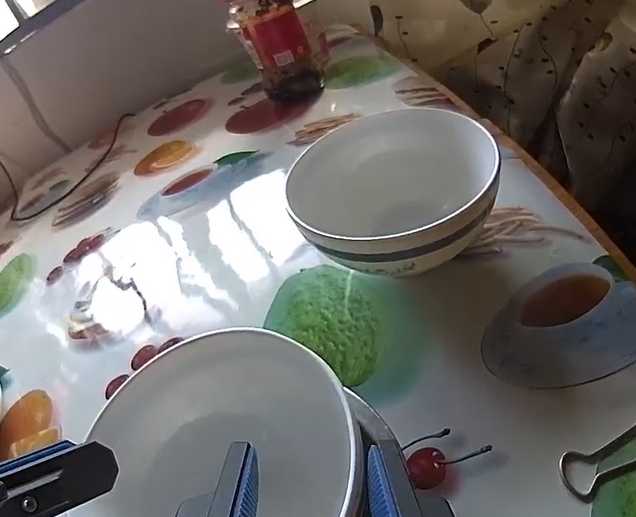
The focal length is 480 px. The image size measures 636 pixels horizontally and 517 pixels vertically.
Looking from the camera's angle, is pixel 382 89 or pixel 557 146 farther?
pixel 557 146

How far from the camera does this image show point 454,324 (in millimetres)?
230

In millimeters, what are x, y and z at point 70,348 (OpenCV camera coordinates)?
(-185, 62, 320)

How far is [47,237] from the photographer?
0.476m

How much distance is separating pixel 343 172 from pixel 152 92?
52.0 centimetres

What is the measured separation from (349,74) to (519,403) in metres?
0.410

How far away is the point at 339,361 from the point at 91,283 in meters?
0.243

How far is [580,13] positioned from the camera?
0.452m

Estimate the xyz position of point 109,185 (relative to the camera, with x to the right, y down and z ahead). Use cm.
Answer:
(-23.4, -8.9, 50.6)

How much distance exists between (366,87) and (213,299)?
0.274 m

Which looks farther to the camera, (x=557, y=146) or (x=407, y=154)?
(x=557, y=146)

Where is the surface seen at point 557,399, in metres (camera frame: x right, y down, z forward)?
(0.104, 0.058, 0.183)

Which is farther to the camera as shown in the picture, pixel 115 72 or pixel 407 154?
pixel 115 72

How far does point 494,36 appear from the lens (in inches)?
19.52

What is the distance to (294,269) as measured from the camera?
29.6 cm

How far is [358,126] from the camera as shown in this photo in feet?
0.911

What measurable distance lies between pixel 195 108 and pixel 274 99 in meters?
0.145

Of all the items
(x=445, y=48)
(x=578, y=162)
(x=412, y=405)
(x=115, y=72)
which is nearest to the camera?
(x=412, y=405)

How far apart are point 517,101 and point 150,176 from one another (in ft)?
1.353

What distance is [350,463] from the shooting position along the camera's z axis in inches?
4.66

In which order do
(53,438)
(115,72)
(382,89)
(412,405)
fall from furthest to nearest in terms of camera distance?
(115,72) → (382,89) → (53,438) → (412,405)

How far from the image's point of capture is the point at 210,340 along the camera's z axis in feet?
0.565

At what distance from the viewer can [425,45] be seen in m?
0.553
